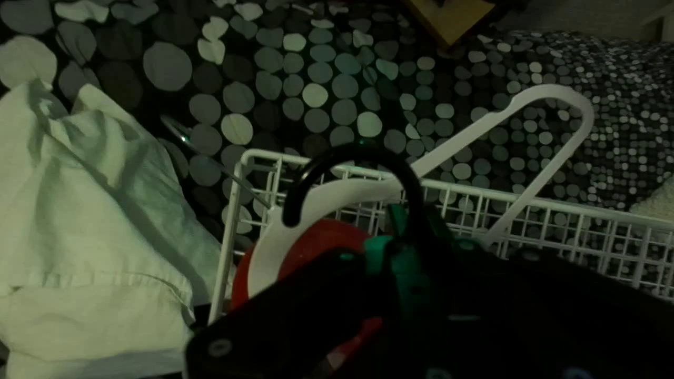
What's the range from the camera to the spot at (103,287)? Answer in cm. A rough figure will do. 40 centimeters.
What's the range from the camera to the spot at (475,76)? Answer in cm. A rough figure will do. 66 centimeters.
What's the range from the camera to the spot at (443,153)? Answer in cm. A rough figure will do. 27 centimeters.
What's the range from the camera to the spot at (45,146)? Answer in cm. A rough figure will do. 45 centimeters.
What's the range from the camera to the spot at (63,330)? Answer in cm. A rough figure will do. 38 centimeters.
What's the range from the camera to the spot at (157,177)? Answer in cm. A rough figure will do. 56 centimeters.
